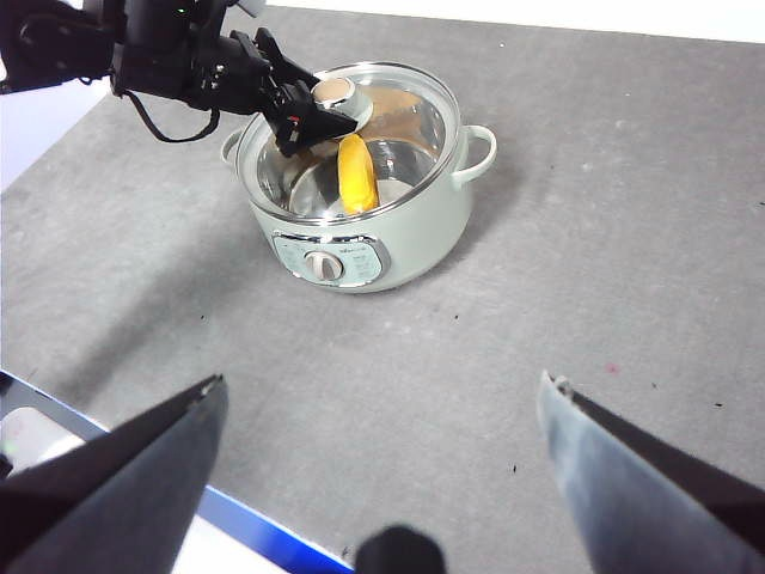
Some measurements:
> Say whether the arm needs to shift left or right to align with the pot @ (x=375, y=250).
left
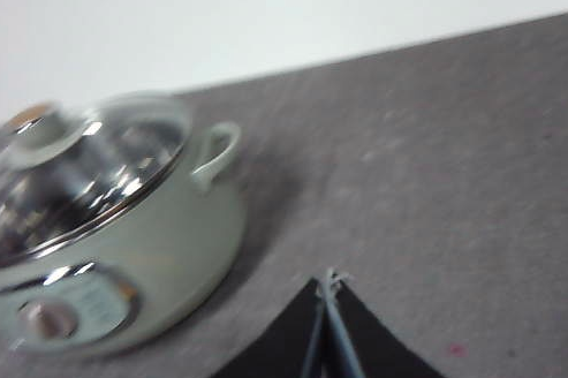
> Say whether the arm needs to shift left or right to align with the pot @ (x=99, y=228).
left
